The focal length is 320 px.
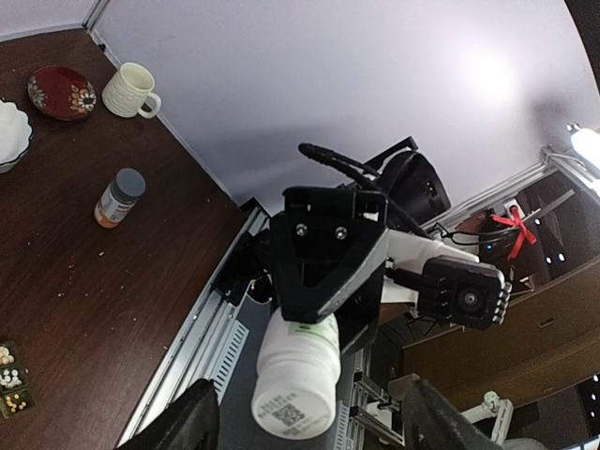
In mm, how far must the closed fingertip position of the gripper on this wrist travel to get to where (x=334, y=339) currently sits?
24

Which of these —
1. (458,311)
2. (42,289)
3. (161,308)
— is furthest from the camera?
(161,308)

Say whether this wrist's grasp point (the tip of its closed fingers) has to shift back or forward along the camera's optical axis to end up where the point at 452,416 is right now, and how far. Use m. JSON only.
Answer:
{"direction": "back", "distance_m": 0.029}

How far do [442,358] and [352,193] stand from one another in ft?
10.04

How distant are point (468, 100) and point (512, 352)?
2522 mm

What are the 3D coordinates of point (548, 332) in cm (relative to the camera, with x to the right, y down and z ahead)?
(205.8, 84.2, 207.8)

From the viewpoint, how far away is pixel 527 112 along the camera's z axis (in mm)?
574

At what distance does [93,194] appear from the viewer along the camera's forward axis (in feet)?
1.52

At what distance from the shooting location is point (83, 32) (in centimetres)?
56.3

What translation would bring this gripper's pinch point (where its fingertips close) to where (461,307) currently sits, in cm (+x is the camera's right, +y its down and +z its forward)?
(8.7, -1.1, 7.0)

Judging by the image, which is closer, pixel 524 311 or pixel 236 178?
pixel 236 178

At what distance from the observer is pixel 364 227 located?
164mm

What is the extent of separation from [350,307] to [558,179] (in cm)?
74.0

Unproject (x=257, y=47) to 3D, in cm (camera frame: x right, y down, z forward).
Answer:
(-11.5, -42.0, 62.1)

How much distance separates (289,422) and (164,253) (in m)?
0.53

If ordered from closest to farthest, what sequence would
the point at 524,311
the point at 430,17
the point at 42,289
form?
the point at 42,289 → the point at 430,17 → the point at 524,311

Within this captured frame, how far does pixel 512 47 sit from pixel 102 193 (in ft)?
2.88

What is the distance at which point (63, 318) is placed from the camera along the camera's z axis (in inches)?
13.40

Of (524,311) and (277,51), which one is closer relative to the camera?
(277,51)

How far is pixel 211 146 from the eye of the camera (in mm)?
777

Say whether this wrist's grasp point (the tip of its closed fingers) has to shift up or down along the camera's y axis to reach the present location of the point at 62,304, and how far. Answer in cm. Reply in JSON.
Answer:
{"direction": "down", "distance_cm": 4.7}

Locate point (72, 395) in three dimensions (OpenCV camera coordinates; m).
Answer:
(-0.313, 0.214, 0.301)

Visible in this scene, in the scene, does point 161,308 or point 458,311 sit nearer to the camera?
point 458,311

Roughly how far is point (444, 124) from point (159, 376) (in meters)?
0.75

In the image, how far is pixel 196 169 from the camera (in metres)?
0.72

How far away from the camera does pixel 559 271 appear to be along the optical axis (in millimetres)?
3359

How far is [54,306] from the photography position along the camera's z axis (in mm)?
337
